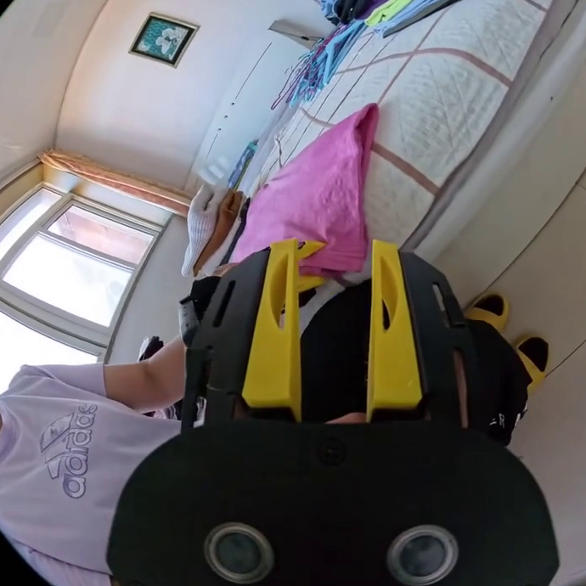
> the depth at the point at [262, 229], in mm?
Roughly 522 millimetres.
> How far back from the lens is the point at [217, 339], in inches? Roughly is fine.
That's 3 inches.
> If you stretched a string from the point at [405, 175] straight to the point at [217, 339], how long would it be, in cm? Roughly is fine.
They're about 28 centimetres apart.
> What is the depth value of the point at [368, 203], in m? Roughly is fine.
0.28 metres or so.
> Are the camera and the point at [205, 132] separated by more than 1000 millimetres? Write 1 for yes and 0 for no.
1
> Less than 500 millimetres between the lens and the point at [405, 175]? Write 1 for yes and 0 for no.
1
